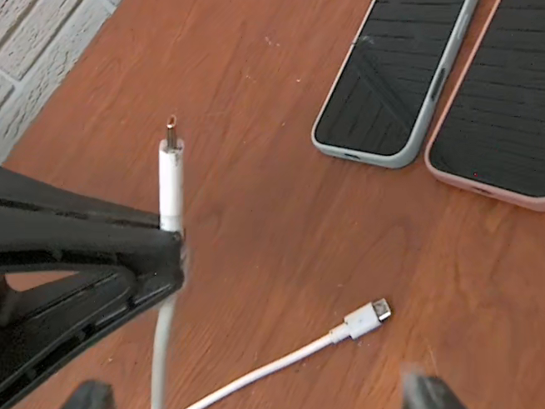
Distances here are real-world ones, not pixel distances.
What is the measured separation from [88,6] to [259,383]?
1.884 ft

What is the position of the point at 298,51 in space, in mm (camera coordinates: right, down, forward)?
(20, -116, 435)

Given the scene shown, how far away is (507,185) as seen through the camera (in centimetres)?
28.1

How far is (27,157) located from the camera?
620 mm

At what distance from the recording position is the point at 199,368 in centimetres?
34.8

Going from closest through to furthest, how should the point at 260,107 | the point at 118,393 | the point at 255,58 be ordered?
the point at 118,393, the point at 260,107, the point at 255,58

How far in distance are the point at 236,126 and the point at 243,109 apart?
0.050ft

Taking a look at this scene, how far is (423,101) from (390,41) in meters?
0.059

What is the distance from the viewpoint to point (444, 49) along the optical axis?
1.105ft

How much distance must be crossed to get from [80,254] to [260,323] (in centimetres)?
19.7

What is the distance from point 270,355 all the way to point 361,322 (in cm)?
5.9

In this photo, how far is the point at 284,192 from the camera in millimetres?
374

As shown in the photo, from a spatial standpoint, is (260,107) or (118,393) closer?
(118,393)

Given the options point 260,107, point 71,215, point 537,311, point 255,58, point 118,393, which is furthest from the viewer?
point 255,58

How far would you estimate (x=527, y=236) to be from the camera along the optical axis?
0.271 meters

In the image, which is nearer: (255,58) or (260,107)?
(260,107)

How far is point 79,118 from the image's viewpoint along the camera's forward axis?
0.596 meters

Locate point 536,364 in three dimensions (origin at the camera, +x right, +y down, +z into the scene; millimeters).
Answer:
(108, 58, 248)

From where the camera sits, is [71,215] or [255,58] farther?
[255,58]

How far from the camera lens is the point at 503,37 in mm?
321

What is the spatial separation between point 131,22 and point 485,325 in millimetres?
525

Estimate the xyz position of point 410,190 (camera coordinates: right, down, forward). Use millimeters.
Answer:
(77, -10, 319)

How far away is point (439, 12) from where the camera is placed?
0.353m
